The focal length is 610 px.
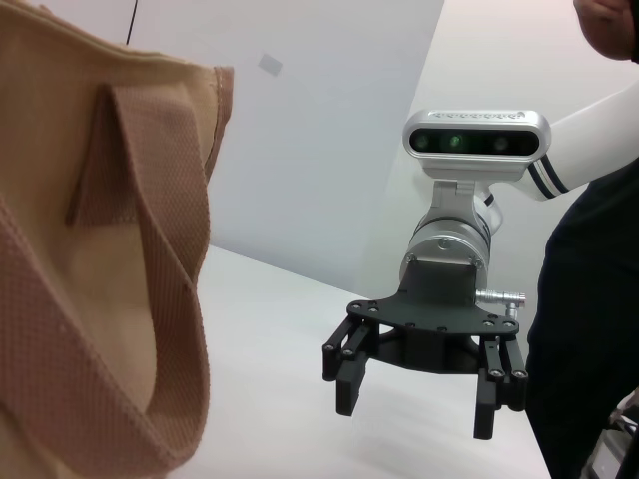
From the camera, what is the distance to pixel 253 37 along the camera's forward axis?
0.796 metres

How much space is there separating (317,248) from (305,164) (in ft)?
0.395

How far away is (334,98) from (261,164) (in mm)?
133

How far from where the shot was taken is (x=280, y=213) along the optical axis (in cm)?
84.7

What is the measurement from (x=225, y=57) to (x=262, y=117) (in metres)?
0.090

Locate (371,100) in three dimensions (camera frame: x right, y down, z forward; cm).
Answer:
(7.9, -18.9, 81.0)

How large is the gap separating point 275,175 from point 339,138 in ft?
0.335

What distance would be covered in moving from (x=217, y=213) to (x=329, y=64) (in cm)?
25.2

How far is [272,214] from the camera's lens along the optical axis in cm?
84.7

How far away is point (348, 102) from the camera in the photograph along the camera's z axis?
0.812 meters

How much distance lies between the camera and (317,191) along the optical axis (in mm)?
840

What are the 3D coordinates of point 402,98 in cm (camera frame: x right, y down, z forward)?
(11.9, -19.1, 80.9)

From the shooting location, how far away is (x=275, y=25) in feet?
2.596

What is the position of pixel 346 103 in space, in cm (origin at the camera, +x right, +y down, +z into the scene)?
(4.6, -18.6, 81.3)

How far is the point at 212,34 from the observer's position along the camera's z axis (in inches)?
31.37

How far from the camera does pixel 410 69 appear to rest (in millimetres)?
801

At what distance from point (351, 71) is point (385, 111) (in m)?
0.069

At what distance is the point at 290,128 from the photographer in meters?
0.822
